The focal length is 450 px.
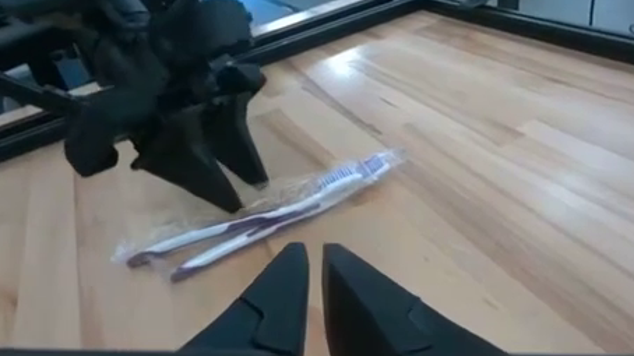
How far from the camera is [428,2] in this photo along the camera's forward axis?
678 millimetres

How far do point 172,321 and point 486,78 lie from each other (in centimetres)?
38.4

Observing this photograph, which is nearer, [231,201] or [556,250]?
[556,250]

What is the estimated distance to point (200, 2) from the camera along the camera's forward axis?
293 mm

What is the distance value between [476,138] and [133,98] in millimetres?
277

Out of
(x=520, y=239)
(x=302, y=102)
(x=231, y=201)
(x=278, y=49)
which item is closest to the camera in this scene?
(x=520, y=239)

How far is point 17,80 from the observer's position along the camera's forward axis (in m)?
0.49

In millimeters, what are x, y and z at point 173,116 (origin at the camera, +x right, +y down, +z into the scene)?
(-93, -40, 288)

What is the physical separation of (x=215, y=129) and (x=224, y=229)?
3.23 inches

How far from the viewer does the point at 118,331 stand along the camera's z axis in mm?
280

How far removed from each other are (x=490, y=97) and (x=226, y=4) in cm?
27.1

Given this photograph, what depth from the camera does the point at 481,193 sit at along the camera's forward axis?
33.7 cm

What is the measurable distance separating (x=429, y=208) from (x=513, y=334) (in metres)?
0.11

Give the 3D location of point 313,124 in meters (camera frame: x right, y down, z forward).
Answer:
(-0.005, -0.054, 0.460)

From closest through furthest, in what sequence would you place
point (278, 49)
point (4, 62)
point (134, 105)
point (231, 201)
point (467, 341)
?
point (467, 341), point (134, 105), point (231, 201), point (278, 49), point (4, 62)

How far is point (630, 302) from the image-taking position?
24.9 centimetres

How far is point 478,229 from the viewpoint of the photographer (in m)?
0.31

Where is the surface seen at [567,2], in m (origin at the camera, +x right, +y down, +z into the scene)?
(1.543, -1.089, 2.934)

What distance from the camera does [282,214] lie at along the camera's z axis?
34.5cm

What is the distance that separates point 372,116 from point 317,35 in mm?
236

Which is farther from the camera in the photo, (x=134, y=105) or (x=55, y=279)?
(x=55, y=279)

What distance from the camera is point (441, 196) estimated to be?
1.120ft

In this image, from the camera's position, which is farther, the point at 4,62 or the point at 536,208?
the point at 4,62
